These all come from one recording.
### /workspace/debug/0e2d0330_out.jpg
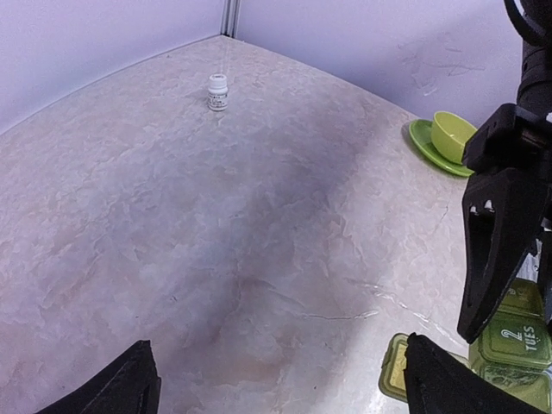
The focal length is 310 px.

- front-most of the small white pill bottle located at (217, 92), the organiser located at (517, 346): The organiser.
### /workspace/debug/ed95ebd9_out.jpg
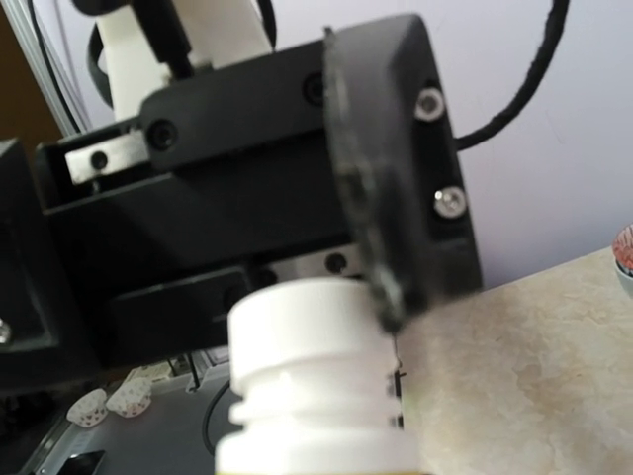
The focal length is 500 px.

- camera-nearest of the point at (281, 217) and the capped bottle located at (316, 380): The capped bottle located at (316, 380).
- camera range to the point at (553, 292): 56.5 centimetres.
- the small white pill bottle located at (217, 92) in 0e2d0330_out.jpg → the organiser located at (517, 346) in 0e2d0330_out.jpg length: 43.6 centimetres.
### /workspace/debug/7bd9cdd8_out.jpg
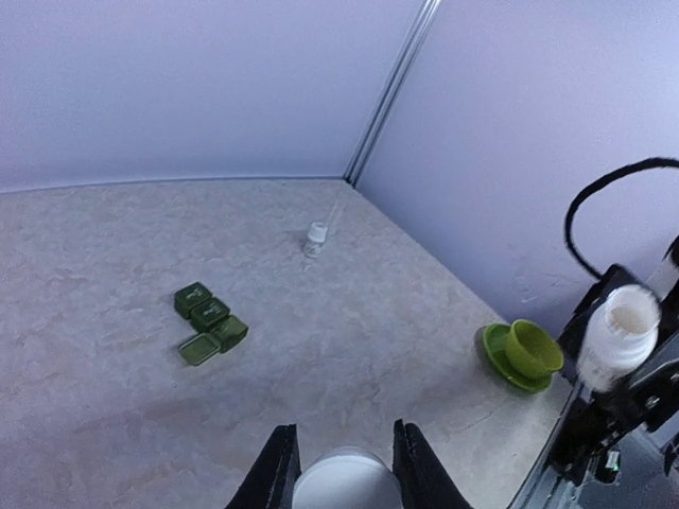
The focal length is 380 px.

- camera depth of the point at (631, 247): 55.0 centimetres.
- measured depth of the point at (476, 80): 72.1 centimetres.
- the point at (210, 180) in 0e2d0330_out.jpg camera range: 34.0 centimetres.
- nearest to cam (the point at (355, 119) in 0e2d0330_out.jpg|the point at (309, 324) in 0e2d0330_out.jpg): The point at (309, 324) in 0e2d0330_out.jpg.
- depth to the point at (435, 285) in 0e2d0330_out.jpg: 29.6 centimetres.
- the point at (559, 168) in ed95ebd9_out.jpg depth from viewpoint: 61.7 centimetres.
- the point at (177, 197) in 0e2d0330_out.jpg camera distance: 31.6 centimetres.
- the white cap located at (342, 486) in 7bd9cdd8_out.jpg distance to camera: 7.8 centimetres.
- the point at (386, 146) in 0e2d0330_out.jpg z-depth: 45.4 centimetres.
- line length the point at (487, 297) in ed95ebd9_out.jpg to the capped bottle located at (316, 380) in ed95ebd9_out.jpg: 59.6 centimetres.
